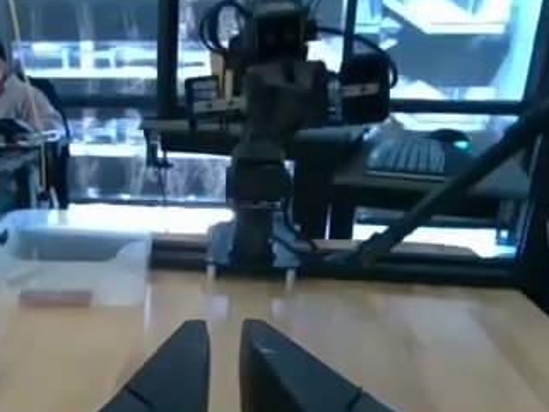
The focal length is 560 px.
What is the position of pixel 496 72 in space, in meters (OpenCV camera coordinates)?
(1.327, -0.803, 3.738)

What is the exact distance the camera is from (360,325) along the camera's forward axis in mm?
652

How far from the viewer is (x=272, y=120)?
50.7 cm

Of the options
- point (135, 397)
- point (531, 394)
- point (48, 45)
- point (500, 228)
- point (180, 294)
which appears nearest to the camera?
point (135, 397)

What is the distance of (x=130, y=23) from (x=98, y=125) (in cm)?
60.0

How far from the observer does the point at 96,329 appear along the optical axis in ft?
1.929

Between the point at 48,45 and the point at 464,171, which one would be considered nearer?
the point at 464,171

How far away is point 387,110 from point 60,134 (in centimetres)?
254.4

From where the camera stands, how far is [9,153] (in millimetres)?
2232

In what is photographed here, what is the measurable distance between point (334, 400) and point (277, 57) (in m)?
0.503

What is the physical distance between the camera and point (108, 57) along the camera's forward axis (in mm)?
3124

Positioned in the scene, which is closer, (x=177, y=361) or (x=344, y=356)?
(x=177, y=361)

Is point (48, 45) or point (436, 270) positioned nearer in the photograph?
point (436, 270)

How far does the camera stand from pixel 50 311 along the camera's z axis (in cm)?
61.5

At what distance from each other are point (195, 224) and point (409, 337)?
0.402 metres

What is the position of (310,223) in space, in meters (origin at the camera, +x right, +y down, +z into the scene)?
(0.069, 0.037, 1.176)

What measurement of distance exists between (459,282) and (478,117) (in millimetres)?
3110

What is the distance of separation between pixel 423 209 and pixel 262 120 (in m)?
0.374

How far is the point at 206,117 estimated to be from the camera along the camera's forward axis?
0.530 m

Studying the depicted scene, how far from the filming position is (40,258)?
695 millimetres

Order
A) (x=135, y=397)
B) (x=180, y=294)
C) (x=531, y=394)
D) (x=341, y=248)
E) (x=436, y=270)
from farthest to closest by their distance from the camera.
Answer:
(x=341, y=248) → (x=436, y=270) → (x=180, y=294) → (x=531, y=394) → (x=135, y=397)

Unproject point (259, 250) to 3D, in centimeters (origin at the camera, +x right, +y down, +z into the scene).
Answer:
(-2.3, 6.2, 76.9)

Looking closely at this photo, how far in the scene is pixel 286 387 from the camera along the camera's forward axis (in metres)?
0.074
